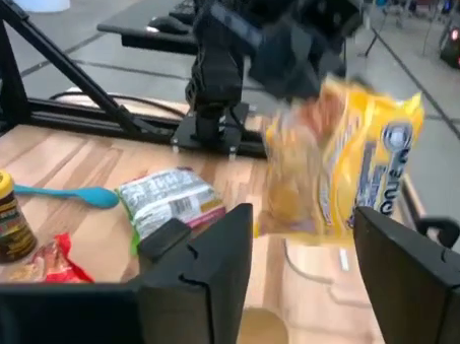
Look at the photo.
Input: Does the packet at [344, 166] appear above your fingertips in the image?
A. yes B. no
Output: A
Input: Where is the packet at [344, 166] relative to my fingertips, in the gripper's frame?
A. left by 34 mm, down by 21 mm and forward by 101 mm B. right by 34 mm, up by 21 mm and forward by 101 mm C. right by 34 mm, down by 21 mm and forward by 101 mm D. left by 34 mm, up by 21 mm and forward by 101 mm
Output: C
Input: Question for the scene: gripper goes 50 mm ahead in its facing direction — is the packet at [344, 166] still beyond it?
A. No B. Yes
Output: B
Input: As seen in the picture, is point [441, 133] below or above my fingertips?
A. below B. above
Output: B
